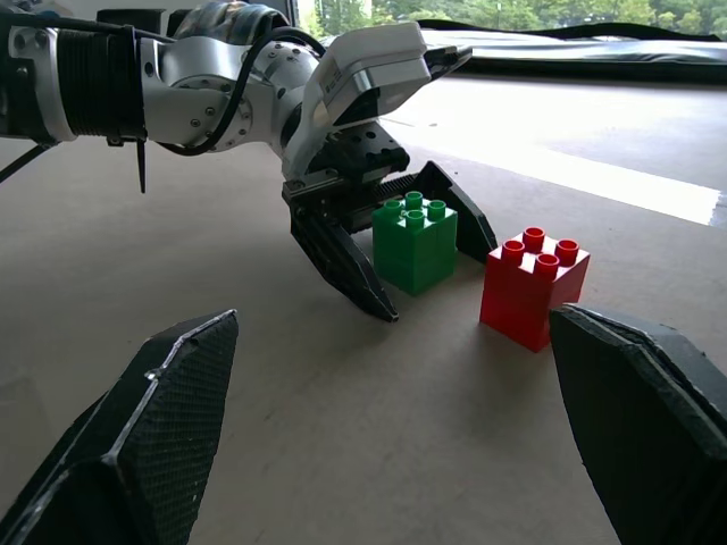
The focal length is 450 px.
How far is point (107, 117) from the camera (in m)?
0.252
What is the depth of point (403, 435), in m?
0.162
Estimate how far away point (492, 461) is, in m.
0.151
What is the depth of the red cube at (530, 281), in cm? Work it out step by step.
Actual size ≈ 4.6 cm
Edges: (503, 333), (553, 240)
Size in the image = sqrt((553 - 503)^2 + (333 - 240)^2) = 106 px
Depth = focal length * actual size / size in the image = 450 * 4.6 / 106 = 19.5 cm
